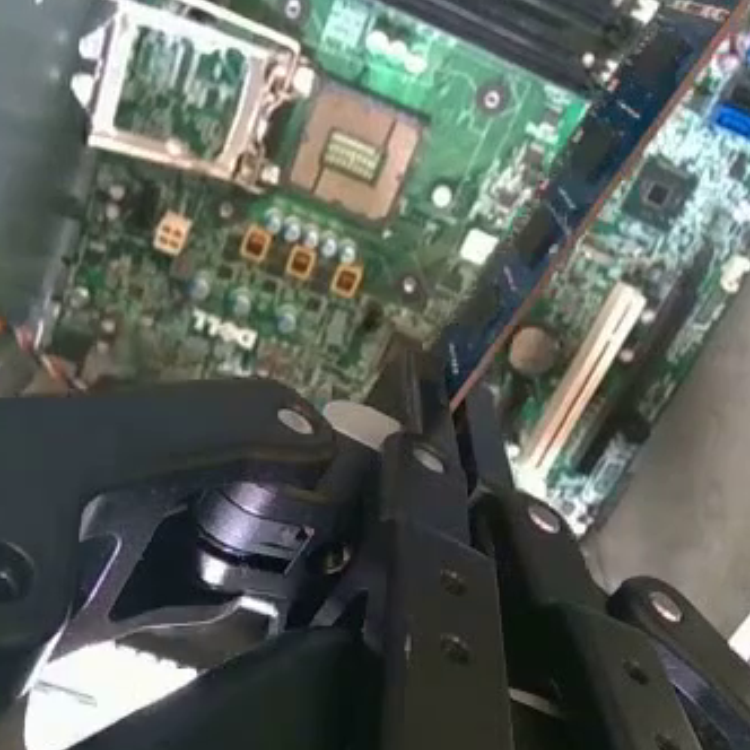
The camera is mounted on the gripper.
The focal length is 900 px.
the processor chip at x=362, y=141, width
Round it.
Around 4 centimetres.
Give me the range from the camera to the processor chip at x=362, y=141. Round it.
Around 32 centimetres.
